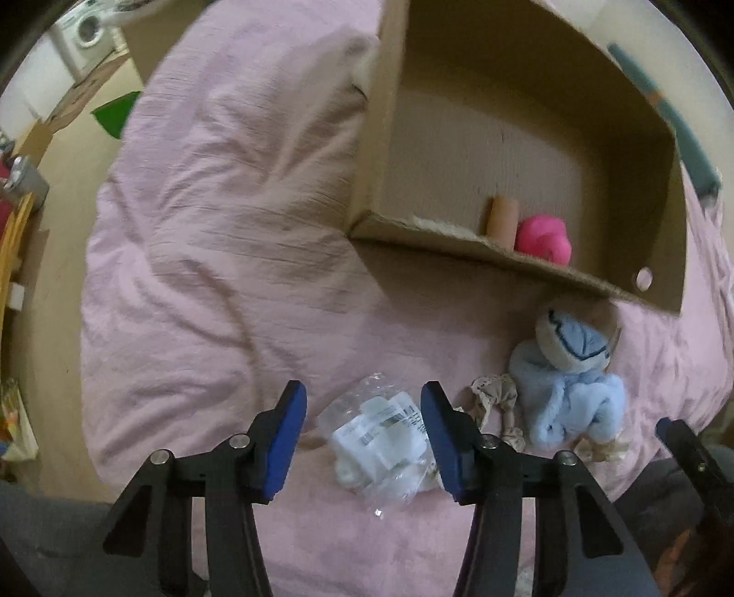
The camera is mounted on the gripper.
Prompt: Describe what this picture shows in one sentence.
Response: A two-armed set of dark gripper jaws reaches over a rumpled pink cloth holding a clear plastic packet, a soft blue toy and an open cardboard box with a few small items inside.

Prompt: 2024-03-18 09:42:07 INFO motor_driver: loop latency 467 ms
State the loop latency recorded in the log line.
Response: 467 ms

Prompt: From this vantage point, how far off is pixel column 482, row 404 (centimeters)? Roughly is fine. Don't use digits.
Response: Fifteen centimetres

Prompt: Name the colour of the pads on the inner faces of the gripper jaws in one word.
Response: Blue

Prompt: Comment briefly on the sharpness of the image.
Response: Somewhat soft and grainy

